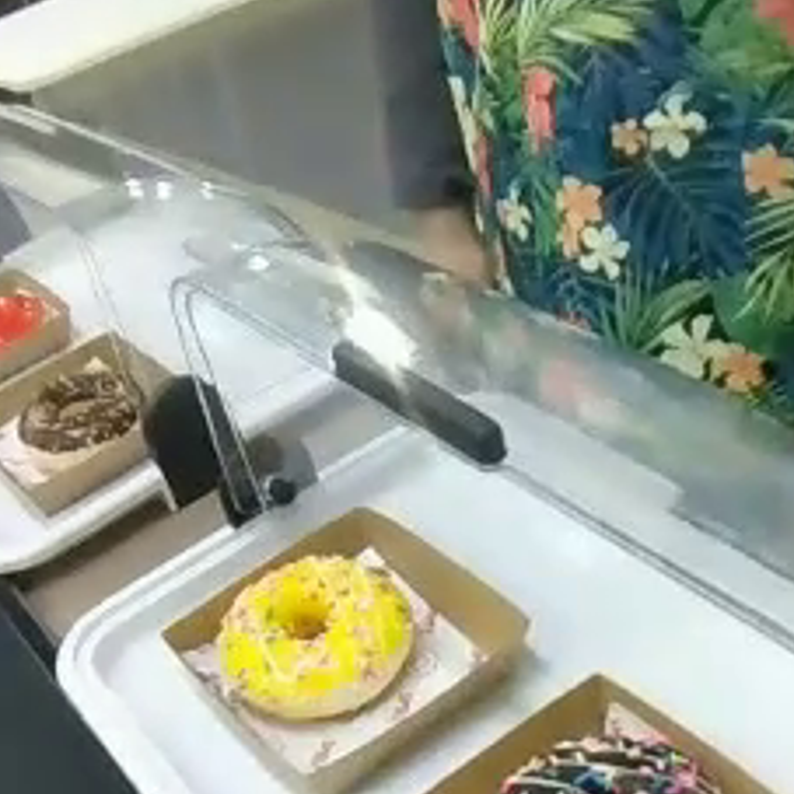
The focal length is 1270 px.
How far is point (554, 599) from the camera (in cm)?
62.0
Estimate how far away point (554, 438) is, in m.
0.429
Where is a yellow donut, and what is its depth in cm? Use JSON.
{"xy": [320, 634], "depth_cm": 62.1}
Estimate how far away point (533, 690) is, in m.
0.577
